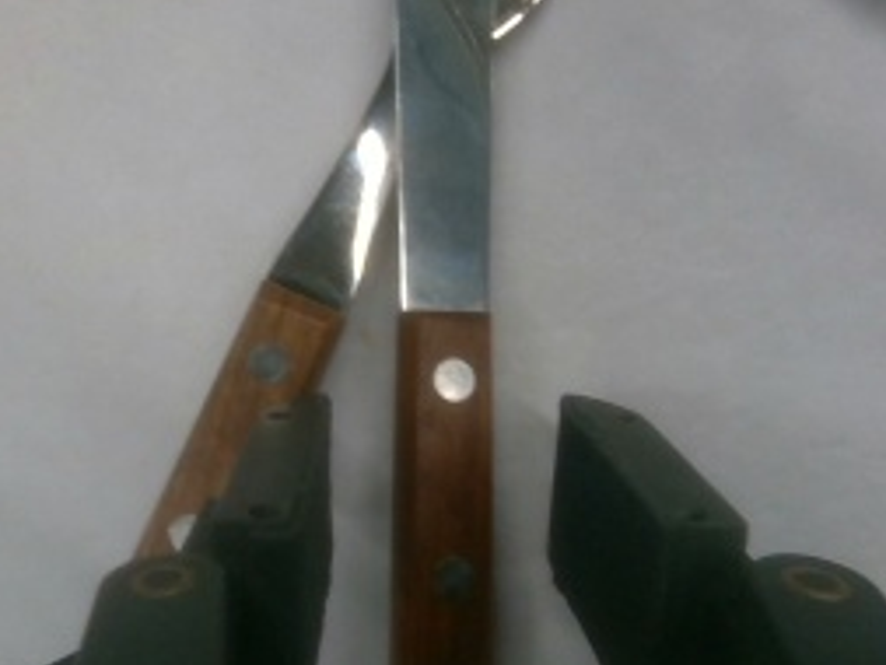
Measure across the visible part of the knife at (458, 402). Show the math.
Actual span ≈ 1.3 cm
Endpoints: (397, 402), (492, 402)
Span in the image = 492 − 397 = 95 px
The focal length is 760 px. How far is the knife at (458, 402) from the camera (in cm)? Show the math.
Depth = focal length × actual span / span in the image = 760 × 1.3 / 95 = 10.4 cm
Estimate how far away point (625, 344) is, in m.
0.12
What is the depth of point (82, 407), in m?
0.12
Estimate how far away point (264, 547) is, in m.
0.07
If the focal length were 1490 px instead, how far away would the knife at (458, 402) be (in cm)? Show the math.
Depth = focal length × actual span / span in the image = 1490 × 1.3 / 95 = 20.4 cm
